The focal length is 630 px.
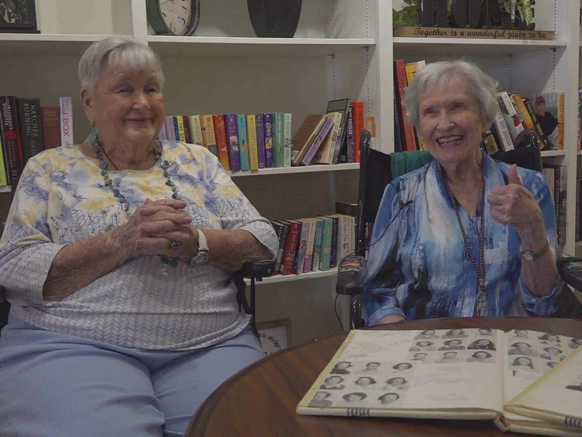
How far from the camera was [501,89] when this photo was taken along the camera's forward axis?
3068mm

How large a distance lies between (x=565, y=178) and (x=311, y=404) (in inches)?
88.8

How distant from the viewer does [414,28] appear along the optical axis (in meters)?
2.48

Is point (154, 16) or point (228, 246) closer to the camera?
point (228, 246)

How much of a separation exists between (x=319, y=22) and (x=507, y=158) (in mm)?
1131

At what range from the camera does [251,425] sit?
0.87m

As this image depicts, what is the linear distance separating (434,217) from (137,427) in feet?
3.03

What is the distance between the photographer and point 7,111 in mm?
2051

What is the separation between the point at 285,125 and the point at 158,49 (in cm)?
54

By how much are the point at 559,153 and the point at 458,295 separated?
143cm

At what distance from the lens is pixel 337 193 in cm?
282

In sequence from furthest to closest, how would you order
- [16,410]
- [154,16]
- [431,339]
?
[154,16] > [16,410] > [431,339]

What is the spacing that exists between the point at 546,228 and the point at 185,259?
3.17 ft

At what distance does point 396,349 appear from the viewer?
1.05 meters

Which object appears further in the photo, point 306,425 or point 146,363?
point 146,363

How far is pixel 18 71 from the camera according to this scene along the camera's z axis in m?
2.34

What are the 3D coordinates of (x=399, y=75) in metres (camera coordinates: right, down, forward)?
(0.44, -0.57, 2.53)

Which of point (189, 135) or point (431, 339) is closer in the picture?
point (431, 339)

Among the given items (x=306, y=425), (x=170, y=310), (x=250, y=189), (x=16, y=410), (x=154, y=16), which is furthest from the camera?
(x=250, y=189)

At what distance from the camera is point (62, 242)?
5.34ft

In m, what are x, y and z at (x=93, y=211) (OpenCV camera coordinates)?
(-0.51, -0.02, 1.64)

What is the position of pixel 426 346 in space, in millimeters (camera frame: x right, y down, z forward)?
(226, 214, 1045)

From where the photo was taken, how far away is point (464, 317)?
1383 millimetres
